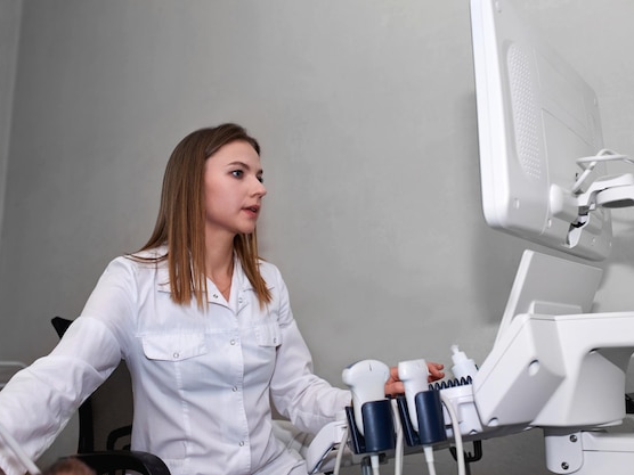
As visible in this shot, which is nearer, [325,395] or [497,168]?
[497,168]

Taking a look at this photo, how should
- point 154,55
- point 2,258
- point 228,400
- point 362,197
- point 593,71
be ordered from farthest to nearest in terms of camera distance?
point 2,258, point 154,55, point 362,197, point 593,71, point 228,400

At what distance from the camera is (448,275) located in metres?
1.71

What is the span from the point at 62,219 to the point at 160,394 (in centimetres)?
172

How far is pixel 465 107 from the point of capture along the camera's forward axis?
175cm

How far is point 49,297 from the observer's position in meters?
2.76

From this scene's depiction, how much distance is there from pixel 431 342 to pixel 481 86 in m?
0.95

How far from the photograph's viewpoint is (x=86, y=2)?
2.97m

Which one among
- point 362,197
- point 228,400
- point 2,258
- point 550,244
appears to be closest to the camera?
point 550,244

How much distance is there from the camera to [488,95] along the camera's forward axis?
2.87 feet

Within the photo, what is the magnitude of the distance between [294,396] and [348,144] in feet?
2.57

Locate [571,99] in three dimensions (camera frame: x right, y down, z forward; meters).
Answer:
(0.42, -0.23, 1.13)

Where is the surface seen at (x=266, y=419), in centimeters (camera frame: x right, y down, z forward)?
(-11, 38, 140)

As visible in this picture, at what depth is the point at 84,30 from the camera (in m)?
2.94

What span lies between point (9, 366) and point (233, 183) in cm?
194

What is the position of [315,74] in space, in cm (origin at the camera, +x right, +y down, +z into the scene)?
(-1, -50, 206)

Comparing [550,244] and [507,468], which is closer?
[550,244]

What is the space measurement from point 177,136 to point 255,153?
98cm

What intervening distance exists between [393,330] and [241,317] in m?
0.52

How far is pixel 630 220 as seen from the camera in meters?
1.50

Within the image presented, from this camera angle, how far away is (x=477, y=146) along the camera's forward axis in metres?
1.70

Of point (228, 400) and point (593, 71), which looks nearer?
point (228, 400)

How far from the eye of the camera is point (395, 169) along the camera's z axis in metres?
1.84
